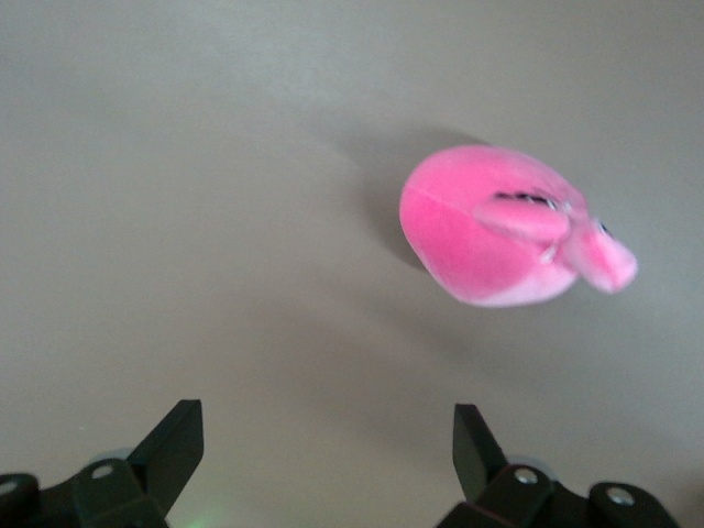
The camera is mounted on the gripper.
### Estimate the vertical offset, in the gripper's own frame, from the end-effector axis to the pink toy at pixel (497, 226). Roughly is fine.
It's 0.08 metres up.

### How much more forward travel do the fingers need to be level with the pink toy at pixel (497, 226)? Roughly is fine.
I'd say 0.16 metres.

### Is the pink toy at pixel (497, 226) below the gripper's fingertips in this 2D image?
No.

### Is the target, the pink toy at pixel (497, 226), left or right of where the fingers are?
Right, judging by the image.

